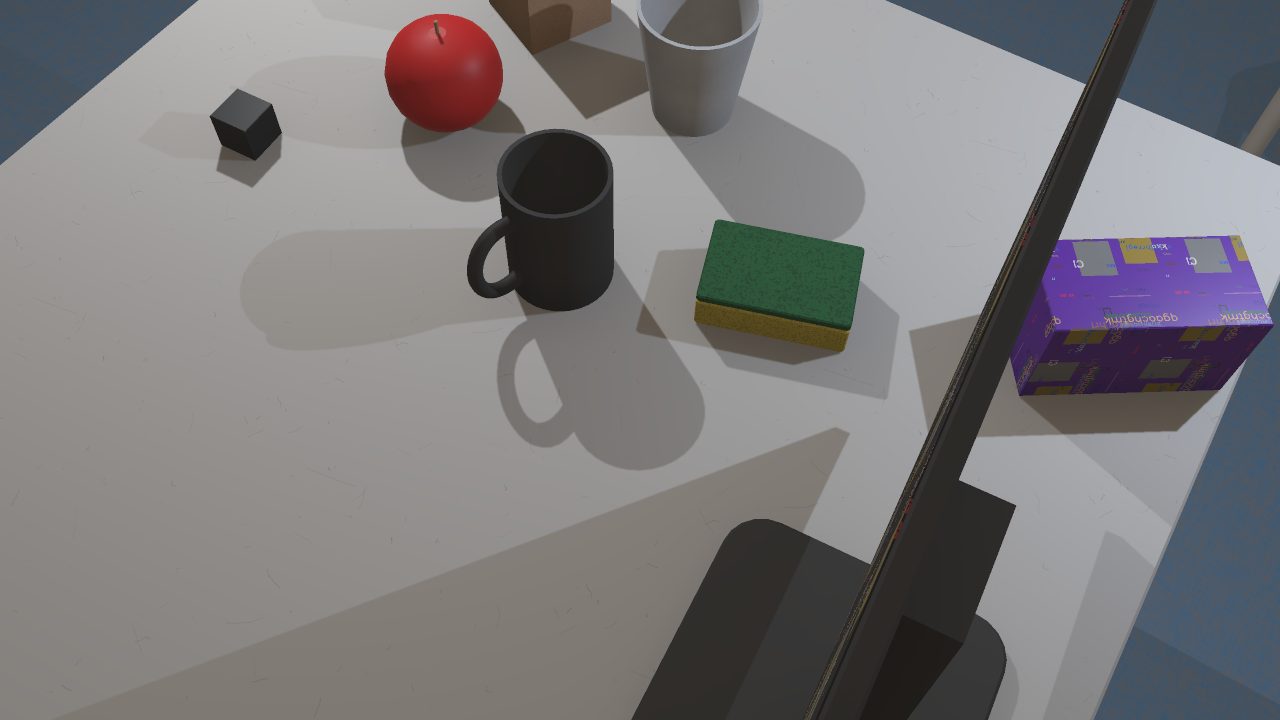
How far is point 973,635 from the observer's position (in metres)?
0.669

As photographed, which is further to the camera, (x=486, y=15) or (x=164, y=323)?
(x=486, y=15)

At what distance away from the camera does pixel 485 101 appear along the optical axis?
0.836 meters

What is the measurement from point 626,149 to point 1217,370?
16.41 inches

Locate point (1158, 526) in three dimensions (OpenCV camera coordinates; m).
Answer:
(0.308, 0.099, 0.716)

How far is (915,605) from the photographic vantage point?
39.5 centimetres

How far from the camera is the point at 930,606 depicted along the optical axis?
15.53 inches

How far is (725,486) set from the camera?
0.726 meters

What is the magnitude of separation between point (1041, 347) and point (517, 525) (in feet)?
1.082

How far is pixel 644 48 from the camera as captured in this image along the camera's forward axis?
822mm

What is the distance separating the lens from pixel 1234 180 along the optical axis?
0.859 meters

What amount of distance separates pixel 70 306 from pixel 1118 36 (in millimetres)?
666

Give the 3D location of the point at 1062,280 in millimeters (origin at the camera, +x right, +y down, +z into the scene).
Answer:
(251, -47, 717)

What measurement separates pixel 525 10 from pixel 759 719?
1.730 feet

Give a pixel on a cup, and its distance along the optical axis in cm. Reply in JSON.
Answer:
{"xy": [693, 73], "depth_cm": 80.6}

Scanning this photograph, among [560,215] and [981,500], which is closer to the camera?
[981,500]

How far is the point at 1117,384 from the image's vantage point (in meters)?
0.754

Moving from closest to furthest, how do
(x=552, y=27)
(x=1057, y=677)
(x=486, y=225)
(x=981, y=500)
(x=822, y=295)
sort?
(x=981, y=500), (x=1057, y=677), (x=822, y=295), (x=486, y=225), (x=552, y=27)

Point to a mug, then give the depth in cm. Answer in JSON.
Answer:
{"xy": [551, 244], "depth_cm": 72.9}
